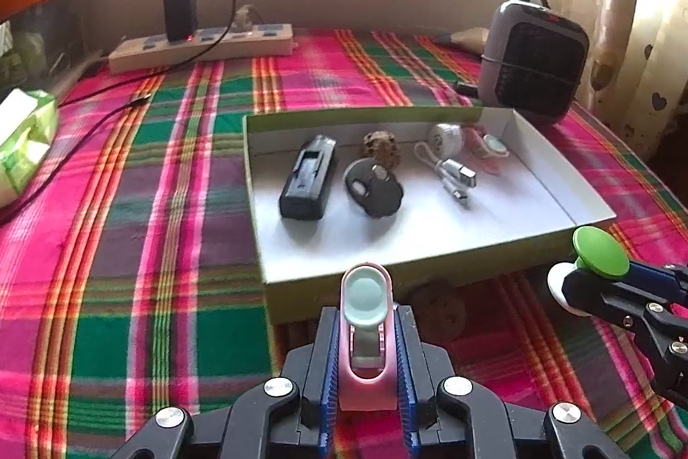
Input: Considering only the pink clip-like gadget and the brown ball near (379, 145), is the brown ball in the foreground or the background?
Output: the background
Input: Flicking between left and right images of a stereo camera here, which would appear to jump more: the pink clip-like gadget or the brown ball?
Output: the pink clip-like gadget
